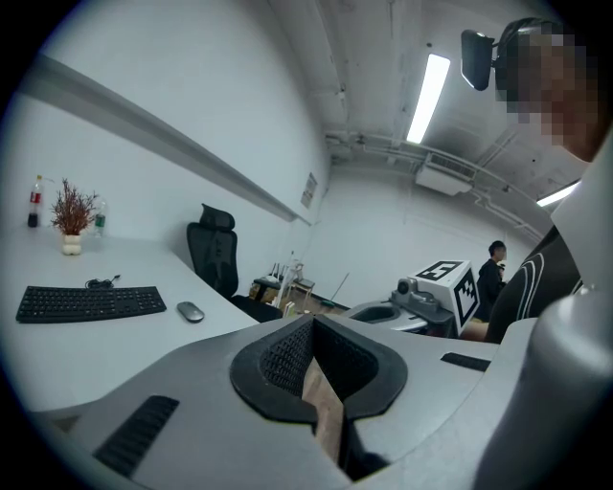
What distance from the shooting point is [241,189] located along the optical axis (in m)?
1.34

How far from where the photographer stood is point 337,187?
9.919ft

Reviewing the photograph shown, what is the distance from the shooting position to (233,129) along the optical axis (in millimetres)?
867

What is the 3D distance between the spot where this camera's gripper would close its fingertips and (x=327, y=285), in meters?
2.90

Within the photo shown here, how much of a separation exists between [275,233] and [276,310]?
1293 millimetres

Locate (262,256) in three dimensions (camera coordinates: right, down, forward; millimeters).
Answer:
(-682, 179, 2026)

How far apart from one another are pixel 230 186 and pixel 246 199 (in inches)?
10.10

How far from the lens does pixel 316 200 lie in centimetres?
281.7

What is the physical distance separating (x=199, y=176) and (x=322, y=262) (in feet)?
8.21

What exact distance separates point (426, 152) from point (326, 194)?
2.17 m

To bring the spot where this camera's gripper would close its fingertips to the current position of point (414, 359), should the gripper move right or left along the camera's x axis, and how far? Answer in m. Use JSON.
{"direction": "right", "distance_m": 0.036}

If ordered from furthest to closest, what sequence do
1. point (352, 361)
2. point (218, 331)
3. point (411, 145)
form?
point (411, 145), point (218, 331), point (352, 361)

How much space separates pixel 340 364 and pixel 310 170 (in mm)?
2538

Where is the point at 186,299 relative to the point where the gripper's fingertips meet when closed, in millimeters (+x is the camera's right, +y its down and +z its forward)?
(-450, 142, 295)

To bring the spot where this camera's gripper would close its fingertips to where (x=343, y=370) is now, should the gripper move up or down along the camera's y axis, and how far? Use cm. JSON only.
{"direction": "down", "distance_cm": 1.9}

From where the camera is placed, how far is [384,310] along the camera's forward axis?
0.574 ft

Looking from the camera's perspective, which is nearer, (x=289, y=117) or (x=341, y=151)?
(x=289, y=117)

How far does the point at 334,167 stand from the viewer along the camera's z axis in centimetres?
308.9

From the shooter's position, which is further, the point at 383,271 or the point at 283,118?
the point at 383,271

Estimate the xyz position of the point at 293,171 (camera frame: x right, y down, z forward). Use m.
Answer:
(-0.222, -0.986, 1.818)

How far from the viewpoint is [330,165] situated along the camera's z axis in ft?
9.76

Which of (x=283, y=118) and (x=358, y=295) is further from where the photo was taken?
(x=358, y=295)

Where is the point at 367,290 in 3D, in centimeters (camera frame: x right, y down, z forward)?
(111.4, 89.5, 263.4)

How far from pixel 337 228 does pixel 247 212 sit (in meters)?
1.90

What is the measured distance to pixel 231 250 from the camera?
3.691 feet

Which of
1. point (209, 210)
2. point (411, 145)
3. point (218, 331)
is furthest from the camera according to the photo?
point (411, 145)

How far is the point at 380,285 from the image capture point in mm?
2567
